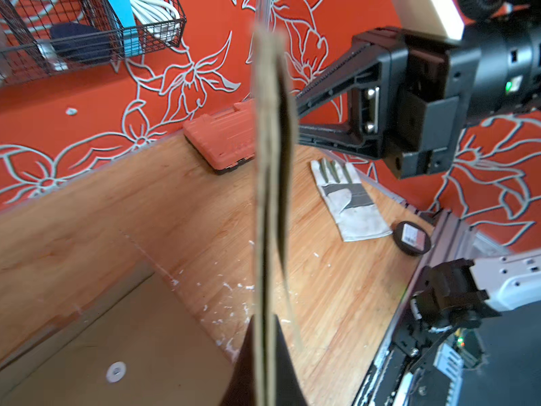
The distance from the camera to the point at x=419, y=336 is 43.9 centimeters.
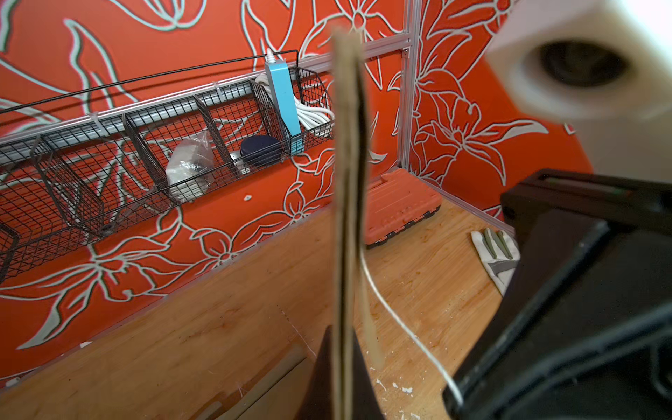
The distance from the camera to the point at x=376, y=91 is 71.5 centimeters.
